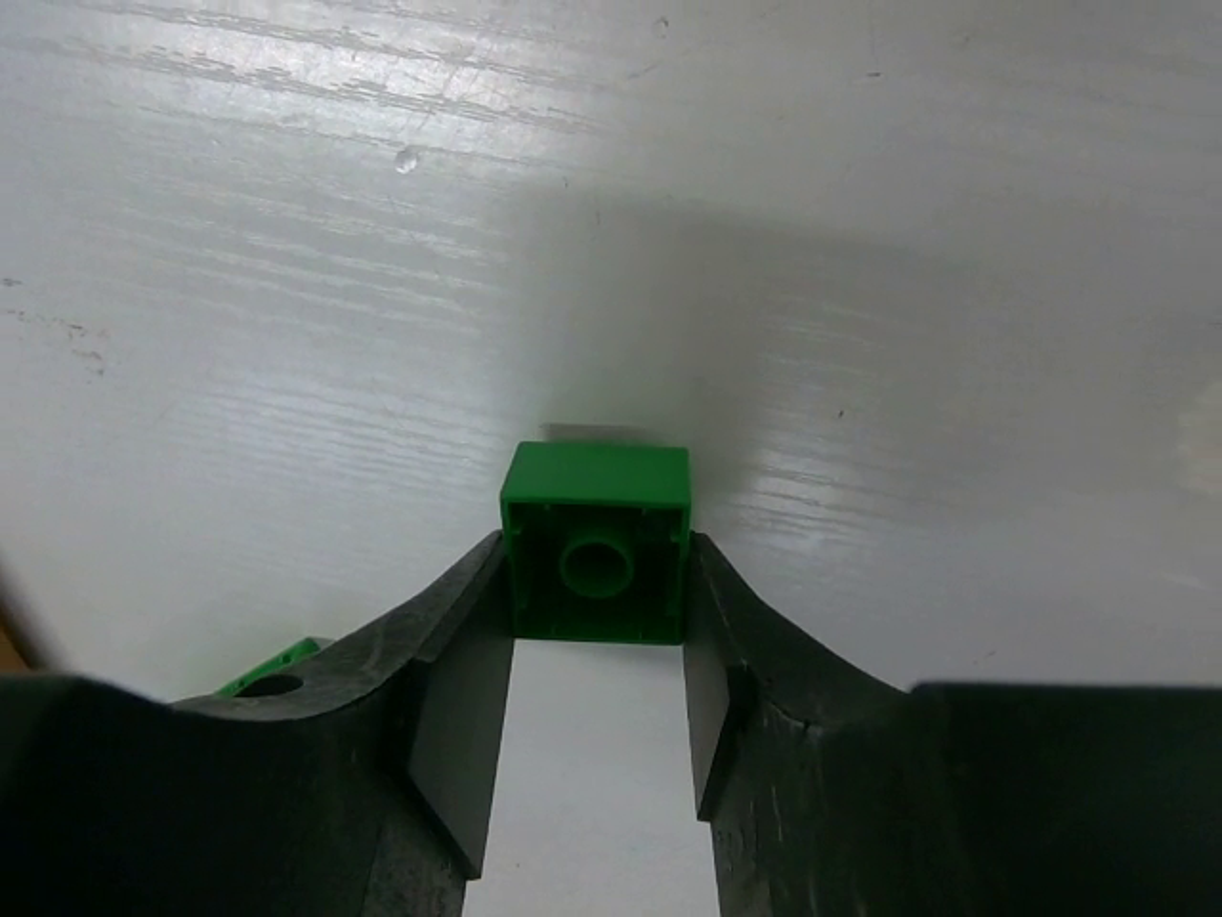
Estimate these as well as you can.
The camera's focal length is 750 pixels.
check: width of the square green brick < 6 centimeters? Yep
Let me know the depth of the square green brick. In cm, please. Its depth is about 13.0 centimeters.
